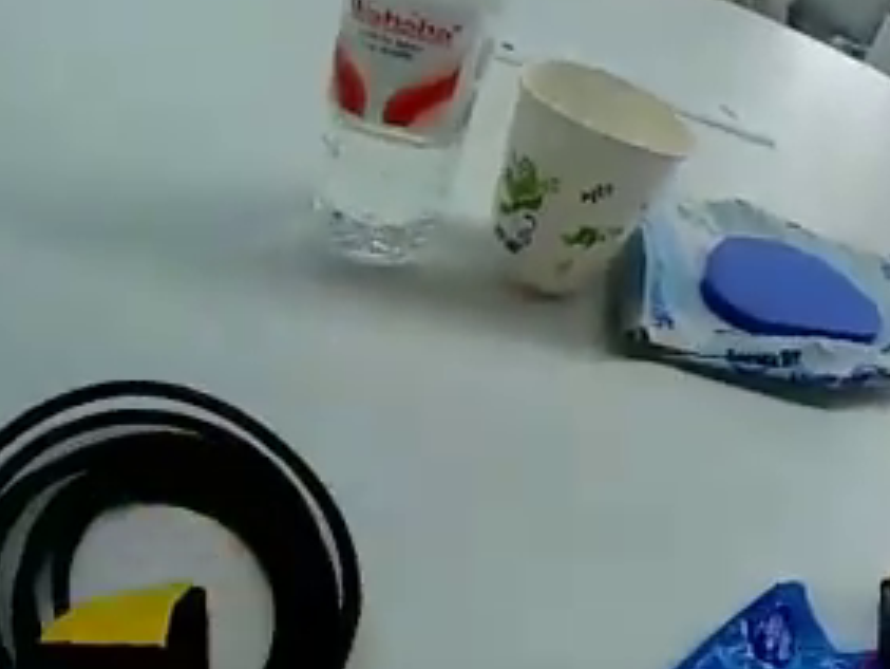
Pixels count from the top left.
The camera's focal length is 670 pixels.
Question: real length of the paper cup (centimetres)?
Answer: 9.4 cm.

Question: How wide must the gripper open to fit around the paper cup (centimetres)?
Answer: 5.8 cm.

